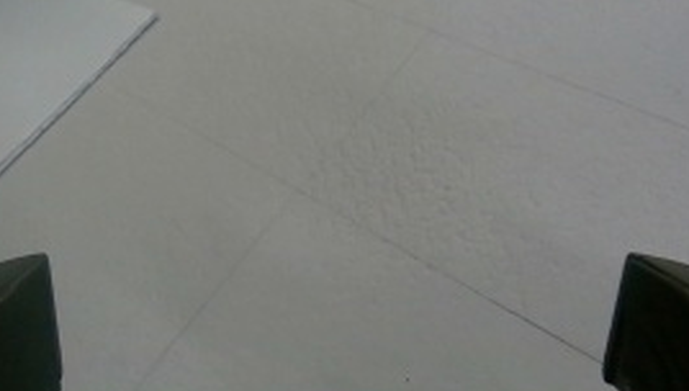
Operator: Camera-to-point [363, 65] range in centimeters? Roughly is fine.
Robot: From where the picture was taken, point [363, 65] is about 23 centimetres away.
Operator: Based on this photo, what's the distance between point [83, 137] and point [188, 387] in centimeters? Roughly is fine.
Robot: The 3D distance between point [83, 137] and point [188, 387] comes to 12 centimetres.
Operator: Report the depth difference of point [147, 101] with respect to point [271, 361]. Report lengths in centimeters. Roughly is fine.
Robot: The difference in camera distance, point [147, 101] minus point [271, 361], is 6 centimetres.
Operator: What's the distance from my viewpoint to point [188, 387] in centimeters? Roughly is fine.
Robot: Looking through the camera, point [188, 387] is about 17 centimetres away.
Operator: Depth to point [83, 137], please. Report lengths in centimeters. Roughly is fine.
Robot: Relative to the camera, point [83, 137] sits at a depth of 22 centimetres.
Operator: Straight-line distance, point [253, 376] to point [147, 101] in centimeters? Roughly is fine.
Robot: Measured point to point, point [253, 376] and point [147, 101] are 13 centimetres apart.
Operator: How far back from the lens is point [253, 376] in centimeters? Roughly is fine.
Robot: In this image, the depth of point [253, 376] is roughly 17 centimetres.
